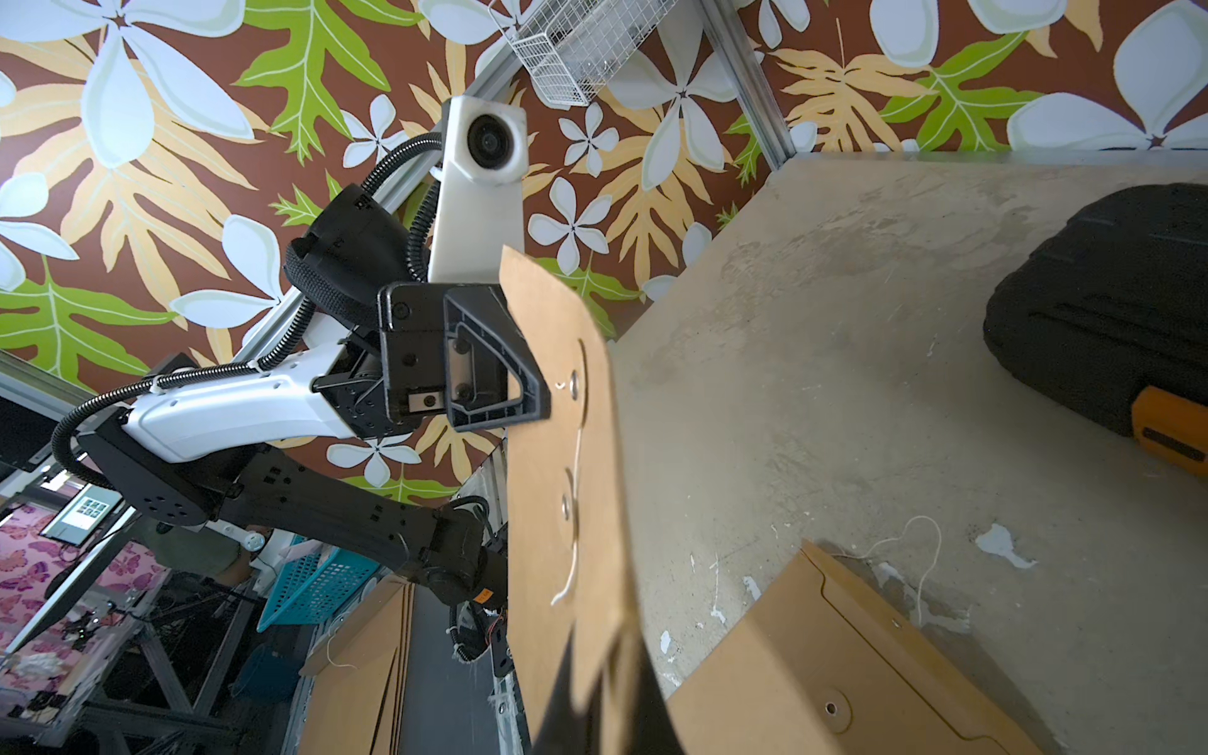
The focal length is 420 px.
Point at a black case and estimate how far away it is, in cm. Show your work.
Position in the image: (1096, 318)
Opposite edges: (1095, 202), (1095, 421)
Size in pixels = 421 − 202 = 219 px
True size ≈ 15.3 cm
Depth = focal length × true size / size in pixels = 420 × 15.3 / 219 = 29.3 cm
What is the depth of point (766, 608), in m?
0.365
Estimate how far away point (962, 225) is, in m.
0.456
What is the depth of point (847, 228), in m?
0.567
